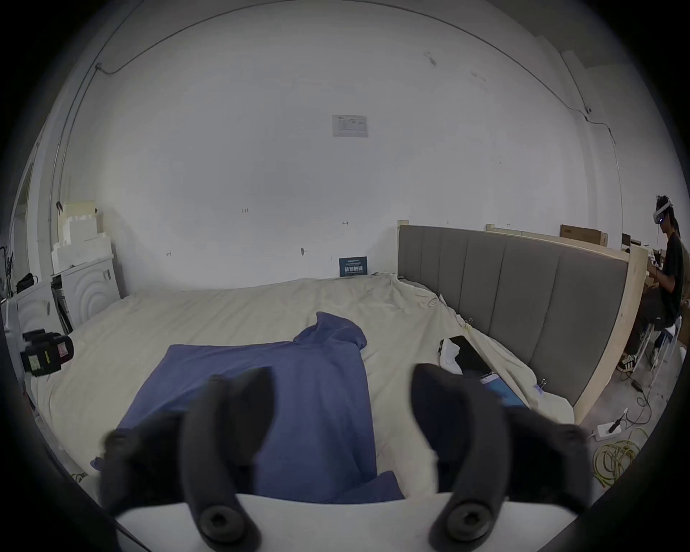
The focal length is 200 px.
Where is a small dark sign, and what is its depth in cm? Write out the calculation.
Position in the image: (353, 265)
Edges: (339, 267), (367, 265)
Apparent size = sqrt((367 - 339)^2 + (267 - 265)^2) = 28 px
True size ≈ 17.7 cm
Distance = focal length * true size / apparent size = 200 * 17.7 / 28 = 126.4 cm
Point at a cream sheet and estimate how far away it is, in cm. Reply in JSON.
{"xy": [410, 332], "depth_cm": 57.2}
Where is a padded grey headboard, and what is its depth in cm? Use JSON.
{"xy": [516, 276], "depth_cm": 37.6}
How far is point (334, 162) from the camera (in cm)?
111.3
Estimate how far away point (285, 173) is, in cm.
108.8
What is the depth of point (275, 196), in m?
1.116
